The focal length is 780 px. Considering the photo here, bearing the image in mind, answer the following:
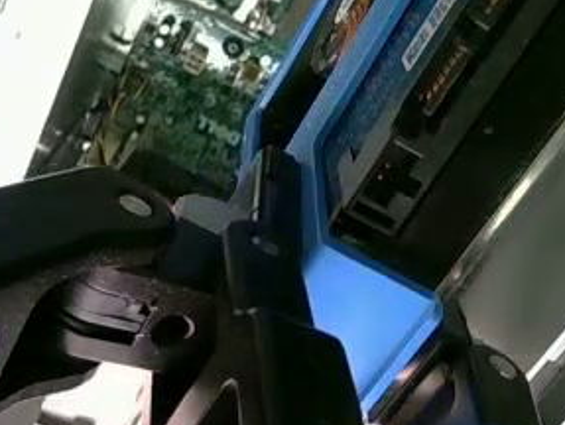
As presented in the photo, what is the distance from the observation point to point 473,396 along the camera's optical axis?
11.5cm

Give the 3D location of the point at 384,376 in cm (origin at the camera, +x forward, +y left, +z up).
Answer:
(13.9, -1.9, -3.0)

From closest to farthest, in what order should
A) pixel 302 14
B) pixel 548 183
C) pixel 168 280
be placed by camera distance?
1. pixel 168 280
2. pixel 302 14
3. pixel 548 183

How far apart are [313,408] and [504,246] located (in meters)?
0.406

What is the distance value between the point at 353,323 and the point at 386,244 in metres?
0.015

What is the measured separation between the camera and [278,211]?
13.9 cm

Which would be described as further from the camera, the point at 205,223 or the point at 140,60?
the point at 140,60

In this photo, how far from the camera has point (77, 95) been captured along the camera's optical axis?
396 millimetres

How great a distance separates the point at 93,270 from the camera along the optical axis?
0.332 feet

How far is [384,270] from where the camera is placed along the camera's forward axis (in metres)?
0.134

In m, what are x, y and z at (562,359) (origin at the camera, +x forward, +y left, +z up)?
(0.334, -0.122, -0.064)

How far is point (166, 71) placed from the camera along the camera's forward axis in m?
0.439

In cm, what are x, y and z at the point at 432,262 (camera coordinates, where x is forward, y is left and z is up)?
(13.9, -2.7, -0.9)

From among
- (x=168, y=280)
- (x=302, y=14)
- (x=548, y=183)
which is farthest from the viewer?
(x=548, y=183)

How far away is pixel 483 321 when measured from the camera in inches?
17.46

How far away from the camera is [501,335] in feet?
1.352

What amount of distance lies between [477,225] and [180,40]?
32.2 centimetres

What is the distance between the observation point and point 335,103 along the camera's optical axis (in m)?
0.159

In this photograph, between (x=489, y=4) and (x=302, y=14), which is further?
(x=302, y=14)

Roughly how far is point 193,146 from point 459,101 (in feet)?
1.113

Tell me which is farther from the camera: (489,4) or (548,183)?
(548,183)

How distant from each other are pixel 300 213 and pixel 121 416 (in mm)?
458
